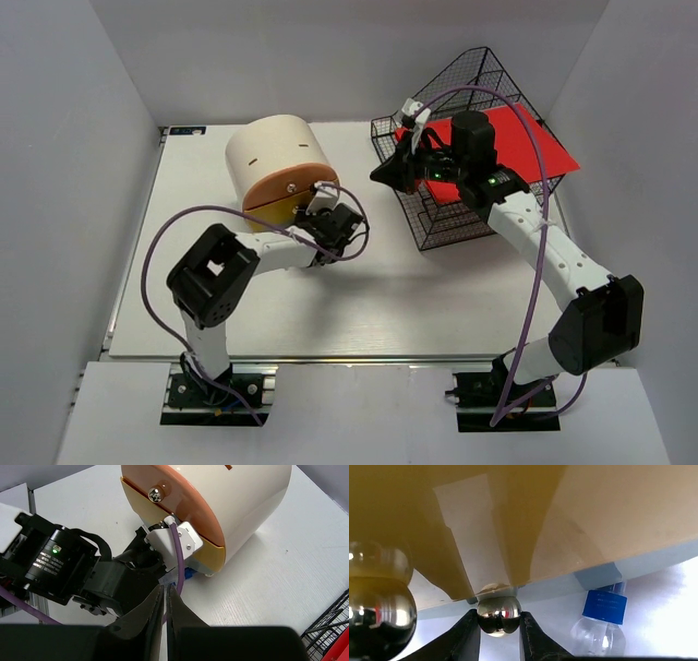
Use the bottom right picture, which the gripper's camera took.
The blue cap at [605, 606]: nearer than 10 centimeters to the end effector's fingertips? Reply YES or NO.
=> YES.
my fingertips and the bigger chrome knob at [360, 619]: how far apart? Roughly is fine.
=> Approximately 8 centimeters.
